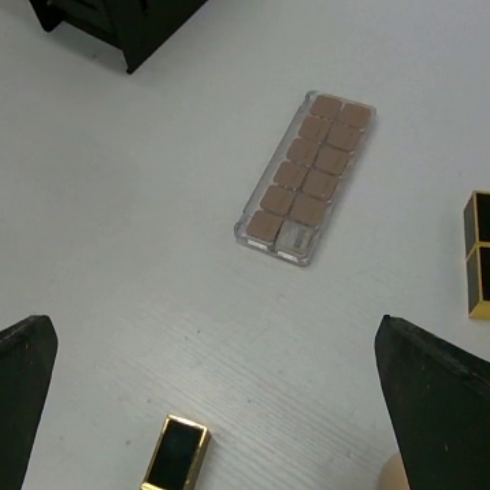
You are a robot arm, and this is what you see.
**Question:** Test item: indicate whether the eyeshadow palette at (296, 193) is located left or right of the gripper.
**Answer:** right

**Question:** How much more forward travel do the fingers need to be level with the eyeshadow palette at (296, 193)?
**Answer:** 0.175m

